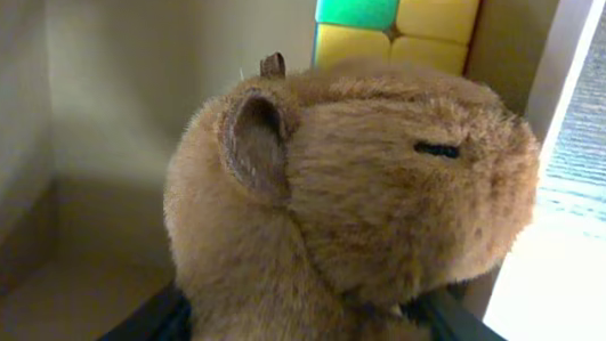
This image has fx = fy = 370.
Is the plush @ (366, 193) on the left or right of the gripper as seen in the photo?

Right.

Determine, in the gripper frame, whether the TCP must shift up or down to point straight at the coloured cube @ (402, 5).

Up.

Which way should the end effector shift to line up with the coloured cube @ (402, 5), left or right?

Right.

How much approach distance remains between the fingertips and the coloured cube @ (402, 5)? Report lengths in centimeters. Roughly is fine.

Approx. 5 centimeters.

